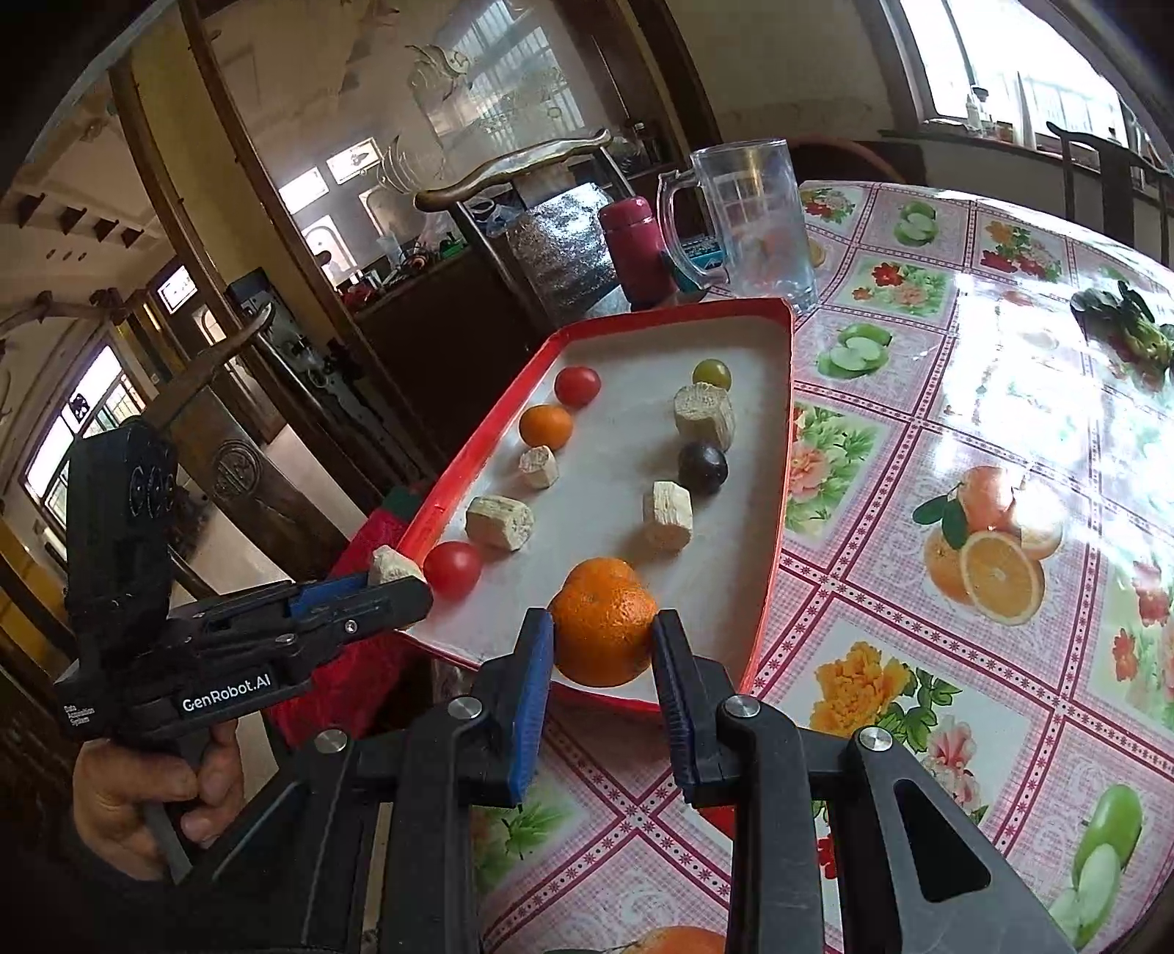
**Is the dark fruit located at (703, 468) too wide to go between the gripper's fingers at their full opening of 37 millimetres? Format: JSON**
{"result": false}

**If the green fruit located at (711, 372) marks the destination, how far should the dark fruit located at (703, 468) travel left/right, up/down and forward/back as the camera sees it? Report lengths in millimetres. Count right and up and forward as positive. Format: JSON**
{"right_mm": 19, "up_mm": 65, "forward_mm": 50}

